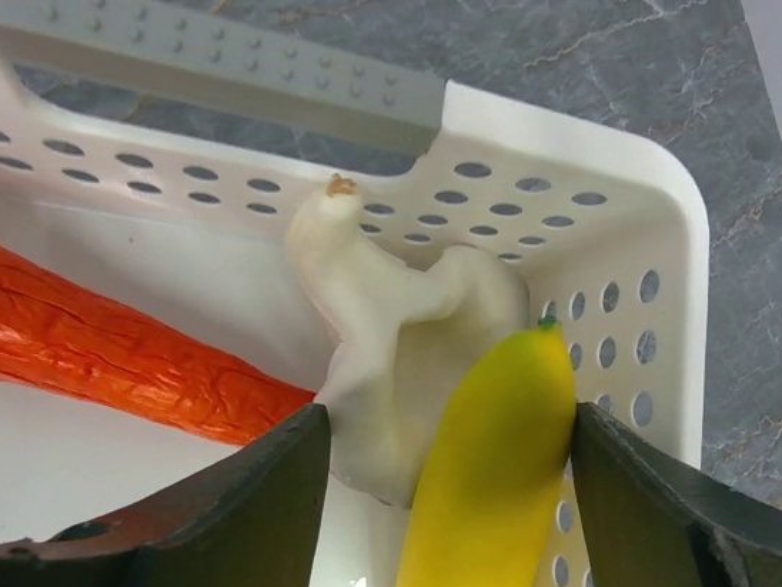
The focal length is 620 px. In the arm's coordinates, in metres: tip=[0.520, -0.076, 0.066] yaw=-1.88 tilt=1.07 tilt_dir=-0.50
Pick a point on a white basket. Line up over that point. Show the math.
White basket: at (568, 157)
Where the gripper would land: (450, 414)
Gap right in the image: about 0.015 m
Gap up in the image: about 0.052 m
Image right, in the arm's axes = (cos(yaw), sin(yaw)) = (cos(-1.88), sin(-1.88)) = (-0.304, -0.953)
Image up, in the arm's axes = (-sin(yaw), cos(yaw)) = (0.953, -0.304)
Move = gap right * image right + gap up * image up = 0.015 * (-0.304, -0.953) + 0.052 * (0.953, -0.304) = (0.045, -0.030) m
Goal = tip + move = (0.520, -0.076) + (0.045, -0.030) = (0.565, -0.106) m
Distance to move = sqrt(0.045^2 + (-0.030)^2) = 0.054 m
Already lined up (within 0.02 m)? 0.054 >= 0.02, so no
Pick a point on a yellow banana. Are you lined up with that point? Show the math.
Yellow banana: at (483, 484)
Where the gripper would land: (450, 414)
Gap right in the image: about 0.004 m
Gap up in the image: about -0.016 m
Image right, in the arm's axes = (cos(yaw), sin(yaw)) = (cos(-1.88), sin(-1.88)) = (-0.304, -0.953)
Image up, in the arm's axes = (-sin(yaw), cos(yaw)) = (0.953, -0.304)
Move = gap right * image right + gap up * image up = 0.004 * (-0.304, -0.953) + (-0.016) * (0.953, -0.304) = (-0.016, 0.001) m
Goal = tip + move = (0.520, -0.076) + (-0.016, 0.001) = (0.504, -0.075) m
Distance to move = sqrt((-0.016)^2 + 0.001^2) = 0.016 m
Lined up (within 0.02 m)? 0.016 < 0.02, so yes
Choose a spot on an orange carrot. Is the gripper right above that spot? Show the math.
Orange carrot: at (40, 322)
Where the gripper would land: (450, 414)
Gap right in the image: about -0.092 m
Gap up in the image: about 0.020 m
Image right, in the arm's axes = (cos(yaw), sin(yaw)) = (cos(-1.88), sin(-1.88)) = (-0.304, -0.953)
Image up, in the arm's axes = (-sin(yaw), cos(yaw)) = (0.953, -0.304)
Move = gap right * image right + gap up * image up = -0.092 * (-0.304, -0.953) + 0.020 * (0.953, -0.304) = (0.047, 0.082) m
Goal = tip + move = (0.520, -0.076) + (0.047, 0.082) = (0.567, 0.006) m
Distance to move = sqrt(0.047^2 + 0.082^2) = 0.095 m
Lined up (within 0.02 m)? 0.095 >= 0.02, so no
